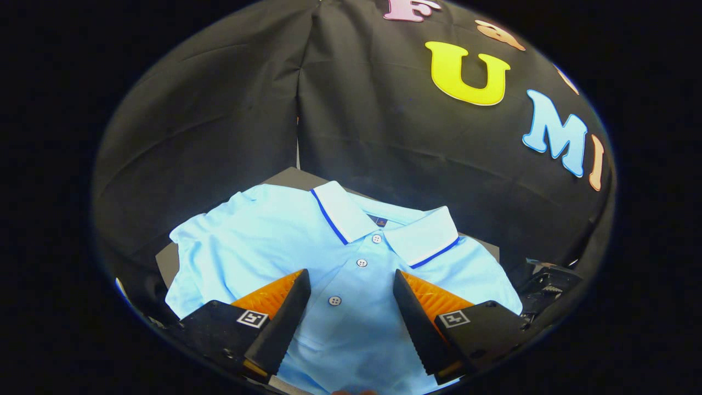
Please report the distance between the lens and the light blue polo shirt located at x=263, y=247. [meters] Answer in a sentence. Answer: The camera sees the light blue polo shirt located at x=263, y=247 at a depth of 0.150 meters.
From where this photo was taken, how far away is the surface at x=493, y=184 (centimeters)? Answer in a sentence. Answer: In this image, the depth of the surface at x=493, y=184 is roughly 52.0 centimeters.
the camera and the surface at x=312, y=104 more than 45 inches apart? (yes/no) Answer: No.
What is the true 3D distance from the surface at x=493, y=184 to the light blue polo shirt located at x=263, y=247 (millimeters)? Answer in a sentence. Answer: The 3D distance between the surface at x=493, y=184 and the light blue polo shirt located at x=263, y=247 comes to 732 millimeters.
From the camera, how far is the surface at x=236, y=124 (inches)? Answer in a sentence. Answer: Seen from the camera, the surface at x=236, y=124 lies at a depth of 18.2 inches.
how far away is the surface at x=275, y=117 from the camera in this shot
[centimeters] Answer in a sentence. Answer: The surface at x=275, y=117 lies at roughly 55.1 centimeters from the camera.
